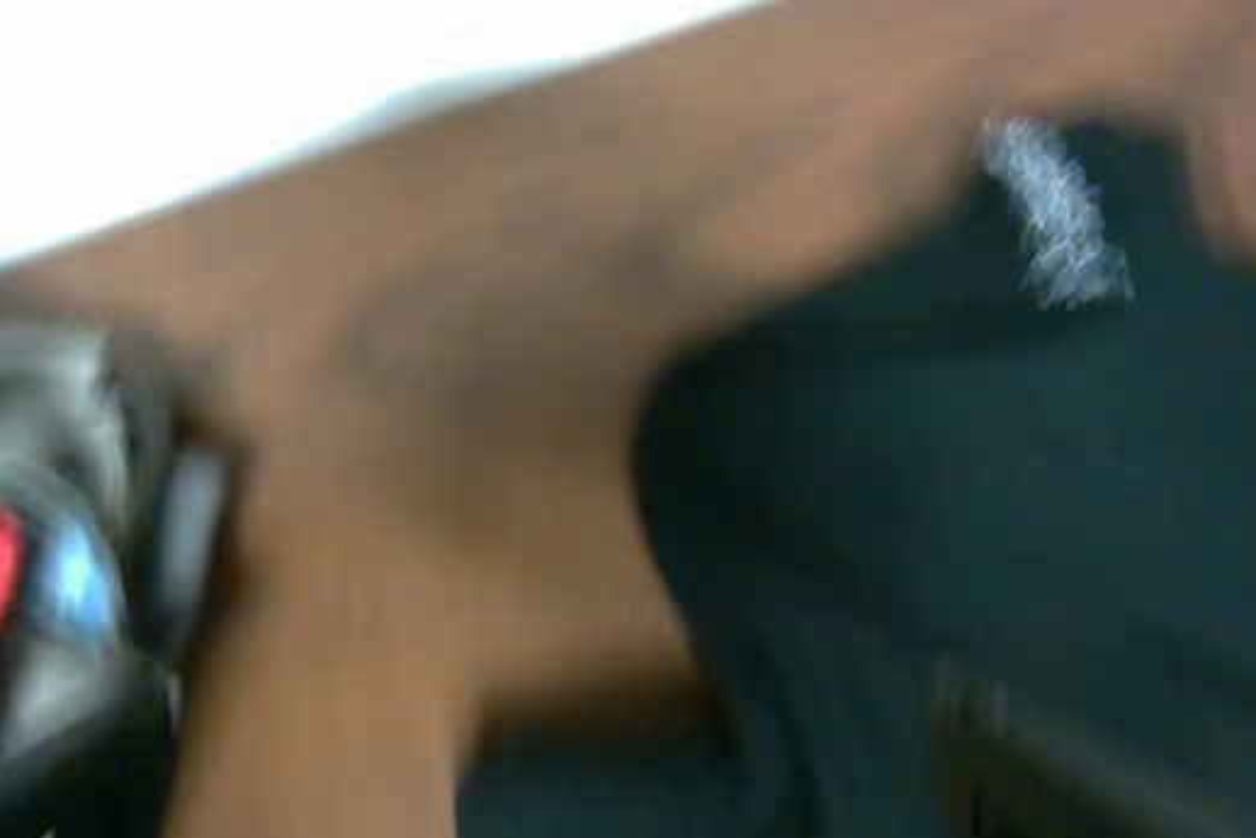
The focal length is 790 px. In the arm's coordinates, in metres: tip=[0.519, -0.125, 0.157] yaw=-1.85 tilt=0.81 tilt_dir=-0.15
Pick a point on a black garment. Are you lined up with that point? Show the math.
Black garment: at (982, 487)
Where the gripper would land, going straight down: (616, 722)
Gap right in the image ≈ 0.120 m
Gap up in the image ≈ 0.073 m
Image right, in the arm's axes = (cos(yaw), sin(yaw)) = (cos(-1.85), sin(-1.85)) = (-0.276, -0.961)
Image up, in the arm's axes = (-sin(yaw), cos(yaw)) = (0.961, -0.276)
Move = gap right × image right + gap up × image up = 0.120 × (-0.276, -0.961) + 0.073 × (0.961, -0.276) = (0.037, -0.135) m
Goal = tip + move = (0.519, -0.125) + (0.037, -0.135) = (0.556, -0.260) m
Distance to move = √(0.037² + (-0.135)²) = 0.140 m
Lined up (within 0.02 m)? 0.140 ≥ 0.02, so no
